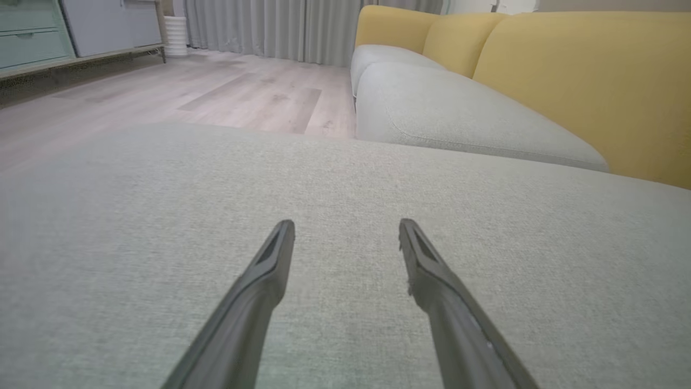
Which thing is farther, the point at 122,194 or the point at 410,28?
the point at 410,28

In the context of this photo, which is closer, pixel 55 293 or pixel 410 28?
pixel 55 293

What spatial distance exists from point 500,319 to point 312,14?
366.5 centimetres

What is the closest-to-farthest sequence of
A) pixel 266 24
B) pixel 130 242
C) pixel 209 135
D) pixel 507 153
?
pixel 130 242, pixel 209 135, pixel 507 153, pixel 266 24

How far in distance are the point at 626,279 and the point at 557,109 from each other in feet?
2.82

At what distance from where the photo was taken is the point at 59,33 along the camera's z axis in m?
1.35

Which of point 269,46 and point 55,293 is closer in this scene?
point 55,293

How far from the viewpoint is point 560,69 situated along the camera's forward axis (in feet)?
2.71

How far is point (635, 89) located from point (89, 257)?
100.8 cm

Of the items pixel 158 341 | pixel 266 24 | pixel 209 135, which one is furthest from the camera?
pixel 266 24

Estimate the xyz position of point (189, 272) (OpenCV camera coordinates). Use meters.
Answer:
(-0.096, 0.040, 0.160)

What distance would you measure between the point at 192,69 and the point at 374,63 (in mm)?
1765

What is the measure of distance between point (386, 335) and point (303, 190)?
0.14 meters

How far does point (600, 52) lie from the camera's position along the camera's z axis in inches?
27.16

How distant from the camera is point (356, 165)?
0.973 feet

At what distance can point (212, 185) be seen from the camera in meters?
0.23

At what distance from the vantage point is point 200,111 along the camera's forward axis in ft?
4.68

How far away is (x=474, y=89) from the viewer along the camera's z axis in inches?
35.80

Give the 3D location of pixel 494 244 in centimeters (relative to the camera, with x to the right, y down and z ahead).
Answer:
(11.7, 3.0, 20.6)

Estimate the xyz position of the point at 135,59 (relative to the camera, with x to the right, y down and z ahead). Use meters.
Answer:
(-1.895, -1.330, 2.298)

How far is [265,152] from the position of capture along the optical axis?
0.31m

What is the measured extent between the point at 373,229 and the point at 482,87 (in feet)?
3.42

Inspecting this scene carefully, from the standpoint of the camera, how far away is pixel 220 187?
23.3 cm
